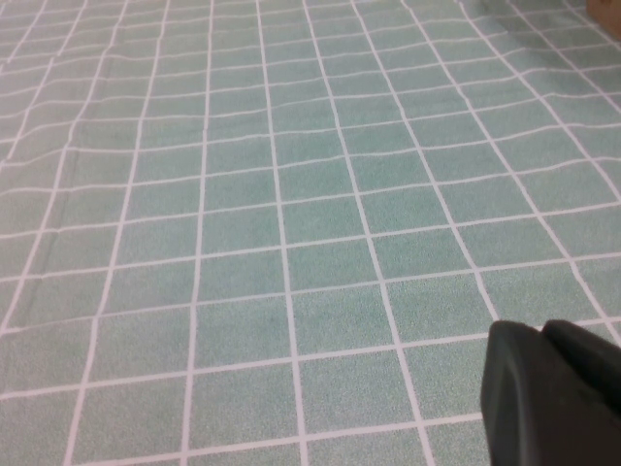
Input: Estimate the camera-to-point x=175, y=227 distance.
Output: 0.323 m
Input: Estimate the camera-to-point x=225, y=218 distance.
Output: 0.326 m
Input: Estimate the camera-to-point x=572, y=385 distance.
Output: 0.084 m
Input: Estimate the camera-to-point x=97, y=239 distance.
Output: 0.320 m
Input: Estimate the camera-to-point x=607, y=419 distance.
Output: 0.075 m
